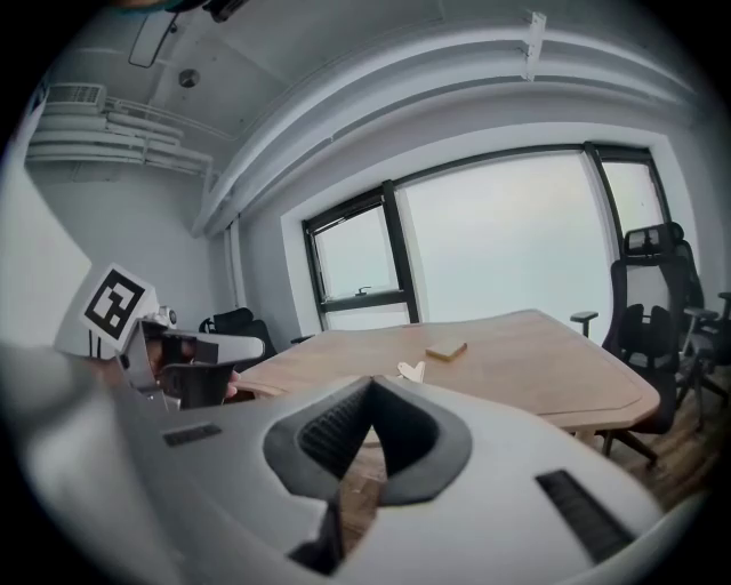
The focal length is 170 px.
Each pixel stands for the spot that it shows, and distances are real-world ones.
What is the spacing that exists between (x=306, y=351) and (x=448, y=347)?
72.6 centimetres

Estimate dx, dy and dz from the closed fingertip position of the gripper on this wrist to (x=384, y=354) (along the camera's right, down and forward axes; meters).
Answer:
(0.069, 0.214, 0.568)

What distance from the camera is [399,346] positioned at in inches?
28.64

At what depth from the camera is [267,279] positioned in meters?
1.593

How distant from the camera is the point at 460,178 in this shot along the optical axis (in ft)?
3.490

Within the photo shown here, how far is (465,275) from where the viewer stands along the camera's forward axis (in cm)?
114.7

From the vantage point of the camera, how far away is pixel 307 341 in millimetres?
1111

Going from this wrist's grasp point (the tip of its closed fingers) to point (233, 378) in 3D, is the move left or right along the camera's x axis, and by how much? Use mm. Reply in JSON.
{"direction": "left", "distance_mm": 151}

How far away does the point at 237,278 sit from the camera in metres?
1.555

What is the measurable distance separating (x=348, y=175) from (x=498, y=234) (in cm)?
112.6

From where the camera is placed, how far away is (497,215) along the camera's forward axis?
990mm

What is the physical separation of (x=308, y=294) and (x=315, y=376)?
1.102 meters

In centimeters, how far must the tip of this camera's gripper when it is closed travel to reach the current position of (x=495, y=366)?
49.5

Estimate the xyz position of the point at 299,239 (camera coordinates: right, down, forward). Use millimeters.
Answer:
(-681, -491, 1595)

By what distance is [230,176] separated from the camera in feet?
3.047

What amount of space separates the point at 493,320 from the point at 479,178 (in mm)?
1014

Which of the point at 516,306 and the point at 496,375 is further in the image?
the point at 516,306

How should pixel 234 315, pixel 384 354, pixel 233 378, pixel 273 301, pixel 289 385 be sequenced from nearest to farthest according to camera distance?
pixel 233 378
pixel 289 385
pixel 384 354
pixel 234 315
pixel 273 301

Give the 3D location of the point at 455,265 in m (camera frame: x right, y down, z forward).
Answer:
(0.627, -0.172, 1.173)

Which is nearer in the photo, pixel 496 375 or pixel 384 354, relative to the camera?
pixel 496 375

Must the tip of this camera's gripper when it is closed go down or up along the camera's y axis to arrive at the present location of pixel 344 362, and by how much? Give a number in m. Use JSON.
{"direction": "down", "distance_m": 0.251}

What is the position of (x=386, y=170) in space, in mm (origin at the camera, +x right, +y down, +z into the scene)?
(126, -846, 1088)

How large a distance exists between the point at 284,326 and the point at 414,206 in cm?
155.8

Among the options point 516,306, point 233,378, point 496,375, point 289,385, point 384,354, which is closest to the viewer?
point 233,378

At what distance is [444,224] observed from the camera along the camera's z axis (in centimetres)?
116.8

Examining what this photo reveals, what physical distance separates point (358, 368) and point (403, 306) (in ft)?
2.739

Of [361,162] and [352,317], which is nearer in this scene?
[361,162]
